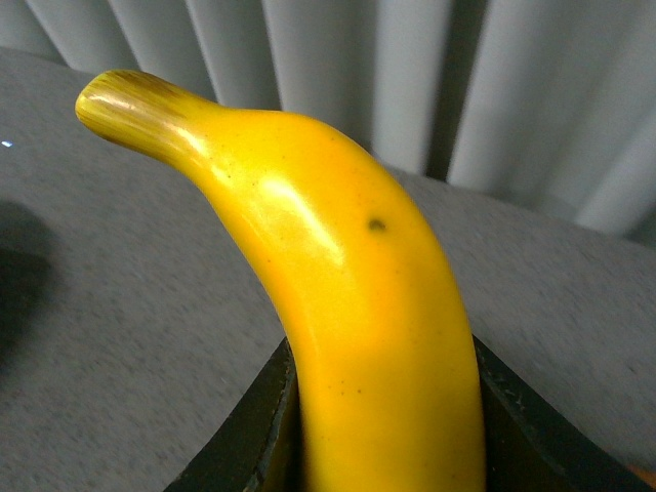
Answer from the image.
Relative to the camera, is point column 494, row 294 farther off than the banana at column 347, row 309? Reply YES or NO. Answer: YES
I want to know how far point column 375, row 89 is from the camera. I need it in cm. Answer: 36.3 cm
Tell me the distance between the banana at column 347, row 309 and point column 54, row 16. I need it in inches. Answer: 22.4 in
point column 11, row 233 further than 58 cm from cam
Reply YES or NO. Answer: NO
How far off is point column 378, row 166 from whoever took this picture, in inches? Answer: 3.4 in
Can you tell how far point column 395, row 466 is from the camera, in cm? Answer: 6.7 cm
